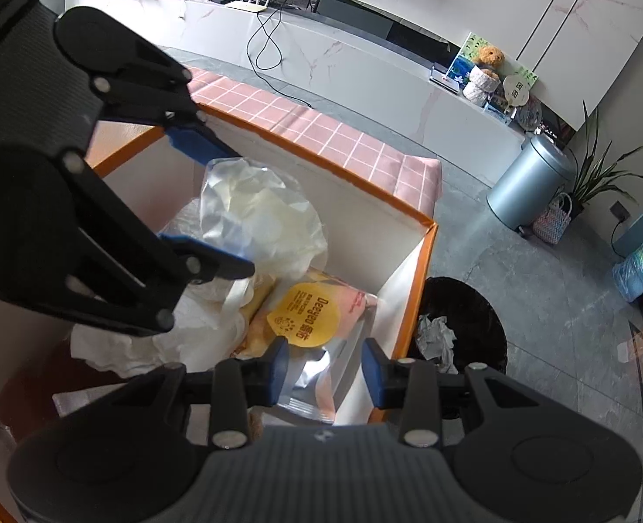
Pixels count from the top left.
Which is closer to the camera if you compare the round yellow label at (305, 318) and the spot at pixel (515, 242)? Tell me briefly. Not visible? Then just say "skip". Answer: The round yellow label at (305, 318) is nearer.
Give the depth of the black waste basket at (475, 305) relative to the camera. Use centimetres. Tell me briefly. Not visible? Then just say "skip". Answer: 62.4cm.
Please report the distance between the lens and the pink checked cloth at (331, 135). Use centimetres. Tell me briefly. Not visible? Then just say "skip". Answer: The pink checked cloth at (331, 135) sits about 47.8cm away.
Give a pixel on a metal bin, and its distance along the optical axis in centimetres. Not visible? Then just say "skip". Answer: (528, 192), 116.5cm
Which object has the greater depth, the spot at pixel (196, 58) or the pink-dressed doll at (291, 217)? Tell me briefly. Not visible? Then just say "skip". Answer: skip
